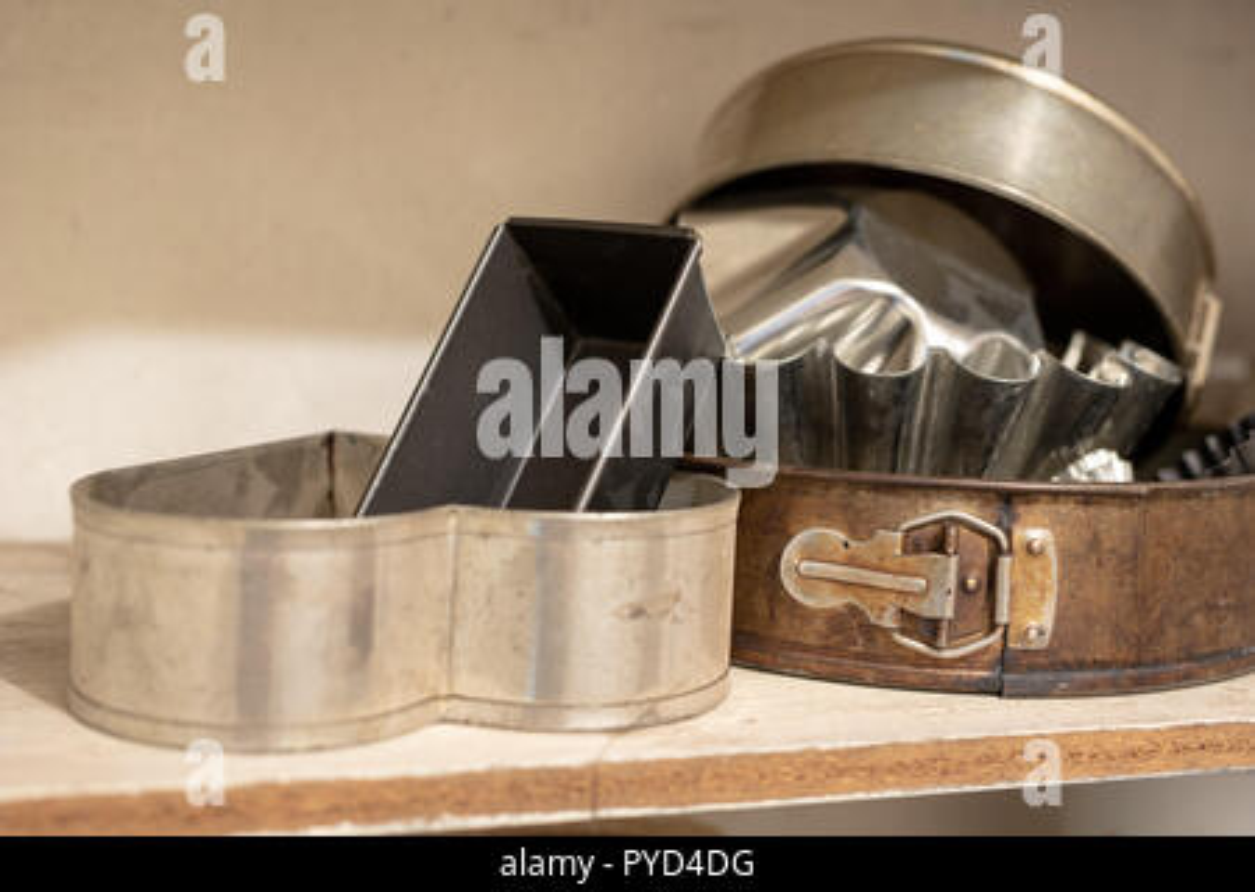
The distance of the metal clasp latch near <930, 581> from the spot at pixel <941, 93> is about 22.2 cm.
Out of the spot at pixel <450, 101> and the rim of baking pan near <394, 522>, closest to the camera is the rim of baking pan near <394, 522>.
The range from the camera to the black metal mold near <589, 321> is 86.1 cm.
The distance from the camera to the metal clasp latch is 79.0 cm.
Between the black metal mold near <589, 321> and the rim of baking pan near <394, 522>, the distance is 17.3 cm.
